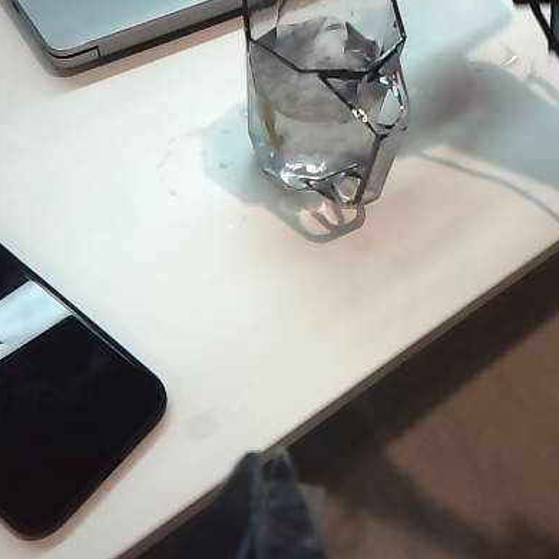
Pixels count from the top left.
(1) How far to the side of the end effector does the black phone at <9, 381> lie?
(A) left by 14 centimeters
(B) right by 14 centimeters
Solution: (A)
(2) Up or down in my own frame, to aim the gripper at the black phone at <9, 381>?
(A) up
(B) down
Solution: (B)
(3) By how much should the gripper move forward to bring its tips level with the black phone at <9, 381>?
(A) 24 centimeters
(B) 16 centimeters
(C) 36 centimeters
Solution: (B)
